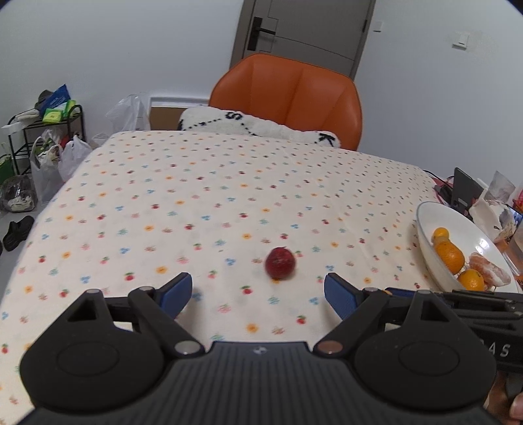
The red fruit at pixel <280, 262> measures 2.4 centimetres across.
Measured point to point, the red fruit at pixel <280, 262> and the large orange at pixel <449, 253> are 18.9 centimetres apart.
